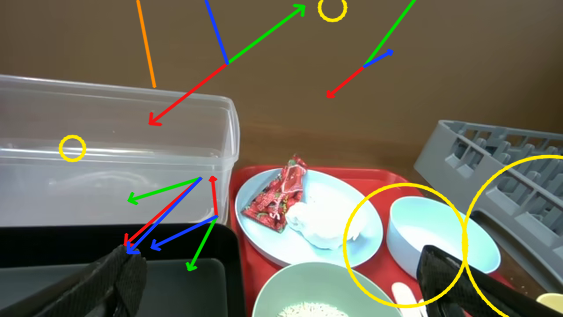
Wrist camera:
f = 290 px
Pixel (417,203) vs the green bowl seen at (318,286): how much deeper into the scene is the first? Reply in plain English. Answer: The depth of pixel (417,203) exceeds that of the green bowl seen at (318,286) by 11.6cm.
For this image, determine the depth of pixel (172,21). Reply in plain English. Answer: From where the picture was taken, pixel (172,21) is about 49.4cm away.
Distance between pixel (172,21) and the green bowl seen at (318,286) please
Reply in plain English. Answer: The estimated distance from the green bowl seen at (318,286) to pixel (172,21) is 48.2cm.
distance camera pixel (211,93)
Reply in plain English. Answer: Pixel (211,93) appears at a camera distance of 56.8cm.
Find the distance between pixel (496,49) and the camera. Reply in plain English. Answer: Pixel (496,49) appears at a camera distance of 60.7cm.
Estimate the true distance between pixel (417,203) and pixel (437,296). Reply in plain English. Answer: Between pixel (417,203) and pixel (437,296), the distance is 31.7cm.
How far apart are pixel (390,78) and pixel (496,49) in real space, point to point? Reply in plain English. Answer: Pixel (390,78) and pixel (496,49) are 24.0cm apart.
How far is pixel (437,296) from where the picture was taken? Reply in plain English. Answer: The distance between the lens and pixel (437,296) is 8.4cm.
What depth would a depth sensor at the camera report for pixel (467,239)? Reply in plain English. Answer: From the viewpoint of this photo, pixel (467,239) is 34.3cm away.
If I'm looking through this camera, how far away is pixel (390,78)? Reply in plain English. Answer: Pixel (390,78) is at a depth of 60.5cm.
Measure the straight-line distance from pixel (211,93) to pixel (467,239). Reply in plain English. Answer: The real-world distance between pixel (211,93) and pixel (467,239) is approximately 48.6cm.
